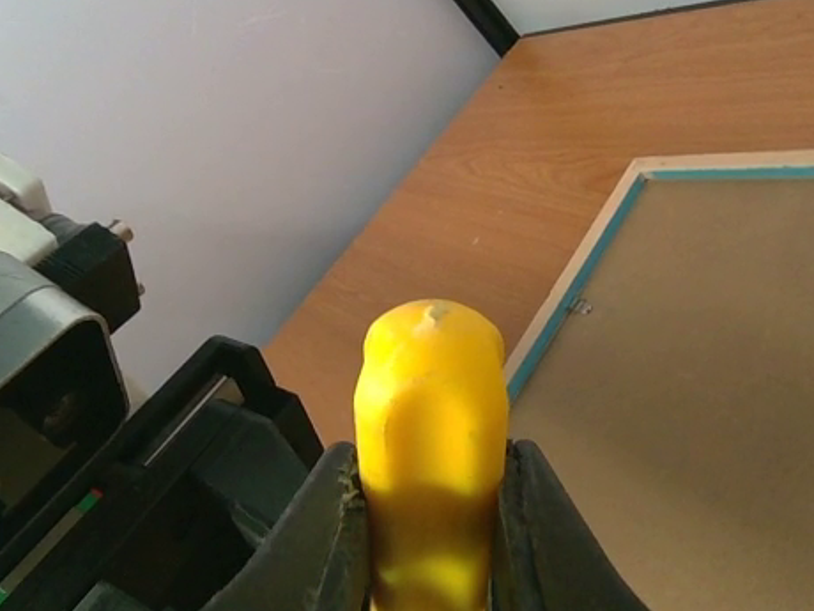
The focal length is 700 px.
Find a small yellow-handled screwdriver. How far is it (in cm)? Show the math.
Location: (430, 395)
Opposite edges: (361, 479), (499, 479)
Size in pixels = 499 - 361 = 138 px
True size ≈ 1.6 cm
Depth = focal length × true size / size in pixels = 700 × 1.6 / 138 = 8.1 cm
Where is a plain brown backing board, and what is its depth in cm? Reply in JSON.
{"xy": [758, 417], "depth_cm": 32.7}
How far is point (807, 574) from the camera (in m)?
0.271
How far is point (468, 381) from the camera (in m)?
0.075
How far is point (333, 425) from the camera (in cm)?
58.2
